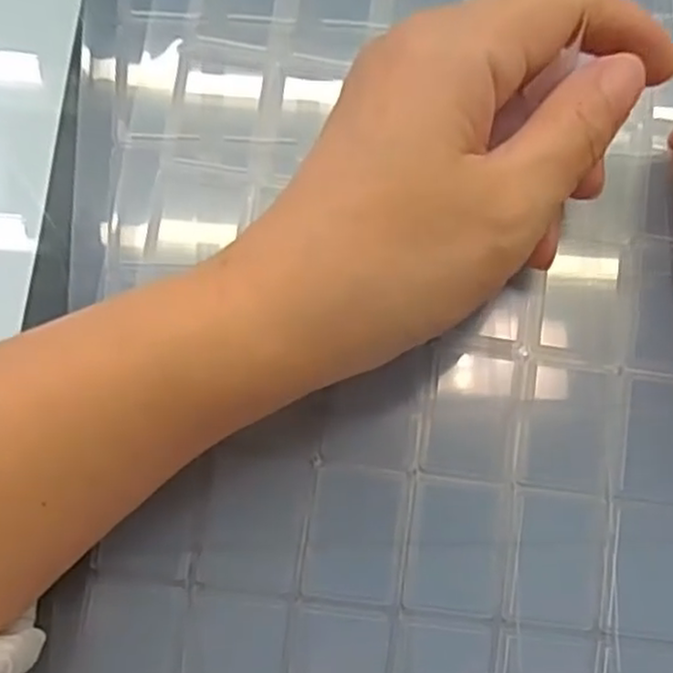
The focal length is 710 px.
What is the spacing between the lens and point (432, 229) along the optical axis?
0.542 ft

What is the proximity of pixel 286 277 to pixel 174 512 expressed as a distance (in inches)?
3.37

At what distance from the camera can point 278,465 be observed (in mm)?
213

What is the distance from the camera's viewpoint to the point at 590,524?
8.10 inches

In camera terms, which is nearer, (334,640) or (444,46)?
(444,46)

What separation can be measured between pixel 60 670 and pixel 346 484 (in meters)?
0.097

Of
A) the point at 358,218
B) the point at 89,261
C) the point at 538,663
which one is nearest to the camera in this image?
the point at 358,218

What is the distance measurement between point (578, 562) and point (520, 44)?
14.3cm

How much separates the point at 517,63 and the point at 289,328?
0.085 m

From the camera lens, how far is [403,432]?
215 millimetres

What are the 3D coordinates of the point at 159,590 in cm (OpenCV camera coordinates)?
(-5.2, 7.6, 20.6)

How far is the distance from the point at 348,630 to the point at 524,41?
16.4 centimetres

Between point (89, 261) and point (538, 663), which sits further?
point (89, 261)

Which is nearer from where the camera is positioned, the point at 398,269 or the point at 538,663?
the point at 398,269

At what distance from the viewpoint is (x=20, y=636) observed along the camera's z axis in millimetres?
183

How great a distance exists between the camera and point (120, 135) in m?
0.247

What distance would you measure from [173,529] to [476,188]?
12.8cm

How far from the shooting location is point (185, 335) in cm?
16.5

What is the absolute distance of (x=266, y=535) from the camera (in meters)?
0.209

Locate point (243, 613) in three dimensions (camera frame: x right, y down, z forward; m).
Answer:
(-0.027, 0.083, 0.204)

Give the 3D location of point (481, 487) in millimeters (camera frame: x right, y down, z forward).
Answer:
(45, 47, 211)

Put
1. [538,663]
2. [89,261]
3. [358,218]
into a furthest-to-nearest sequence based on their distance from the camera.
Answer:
[89,261] → [538,663] → [358,218]

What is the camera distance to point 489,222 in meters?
0.168
